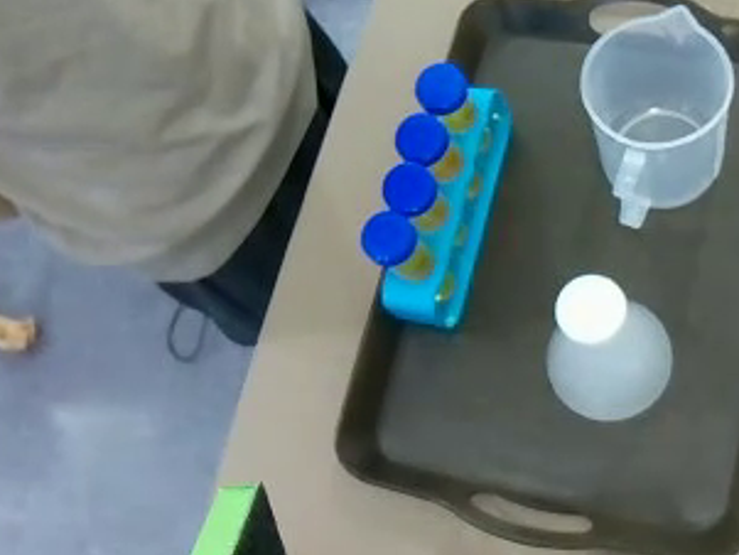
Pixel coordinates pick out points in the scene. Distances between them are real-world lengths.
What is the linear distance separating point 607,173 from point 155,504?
137.5 cm

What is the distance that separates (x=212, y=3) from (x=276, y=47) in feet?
0.333

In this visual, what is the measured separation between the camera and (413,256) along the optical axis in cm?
58.2

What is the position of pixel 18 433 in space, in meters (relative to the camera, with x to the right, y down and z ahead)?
(-0.784, 0.349, 1.869)

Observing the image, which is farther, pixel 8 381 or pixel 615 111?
pixel 8 381

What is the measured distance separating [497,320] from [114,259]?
0.359 m

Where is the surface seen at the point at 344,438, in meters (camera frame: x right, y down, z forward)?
(-0.018, 0.112, 0.616)

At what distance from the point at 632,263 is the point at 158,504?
133.7 centimetres

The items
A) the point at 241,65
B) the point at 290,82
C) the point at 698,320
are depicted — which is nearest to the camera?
the point at 698,320

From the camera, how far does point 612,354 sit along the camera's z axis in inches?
19.54

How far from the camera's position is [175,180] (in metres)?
0.719

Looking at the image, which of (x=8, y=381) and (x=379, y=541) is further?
(x=8, y=381)

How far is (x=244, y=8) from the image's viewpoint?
2.340 feet

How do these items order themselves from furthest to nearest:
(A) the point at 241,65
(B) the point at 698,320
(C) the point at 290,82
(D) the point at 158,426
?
(D) the point at 158,426 → (C) the point at 290,82 → (A) the point at 241,65 → (B) the point at 698,320

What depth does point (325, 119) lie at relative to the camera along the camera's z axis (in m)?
0.861

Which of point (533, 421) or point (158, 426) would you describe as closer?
point (533, 421)

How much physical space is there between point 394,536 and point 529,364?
0.506 ft

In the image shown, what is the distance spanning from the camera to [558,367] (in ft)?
1.775

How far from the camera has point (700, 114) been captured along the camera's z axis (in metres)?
0.610

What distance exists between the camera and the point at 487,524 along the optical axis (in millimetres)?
556

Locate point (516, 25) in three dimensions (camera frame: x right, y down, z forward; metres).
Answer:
(0.118, -0.204, 0.695)

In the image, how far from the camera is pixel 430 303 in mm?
593

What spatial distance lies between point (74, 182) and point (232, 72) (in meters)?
0.156
